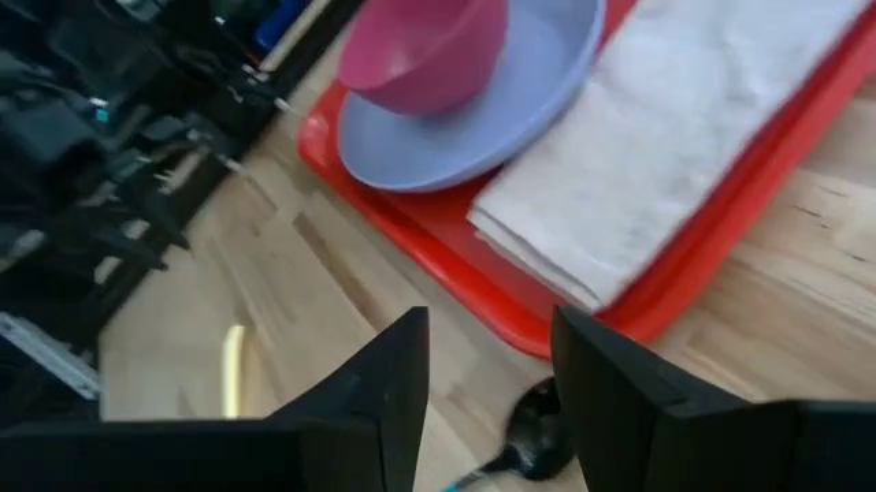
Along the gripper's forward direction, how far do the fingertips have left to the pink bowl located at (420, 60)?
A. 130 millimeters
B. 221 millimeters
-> B. 221 millimeters
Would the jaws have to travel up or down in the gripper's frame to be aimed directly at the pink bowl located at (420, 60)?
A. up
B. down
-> A. up
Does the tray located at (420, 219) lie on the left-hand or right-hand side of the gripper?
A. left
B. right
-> A. left
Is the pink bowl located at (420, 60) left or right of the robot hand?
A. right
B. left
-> B. left
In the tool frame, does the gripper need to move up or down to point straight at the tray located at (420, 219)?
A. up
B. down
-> B. down
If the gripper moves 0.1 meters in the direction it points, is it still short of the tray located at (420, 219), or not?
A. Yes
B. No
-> A. Yes
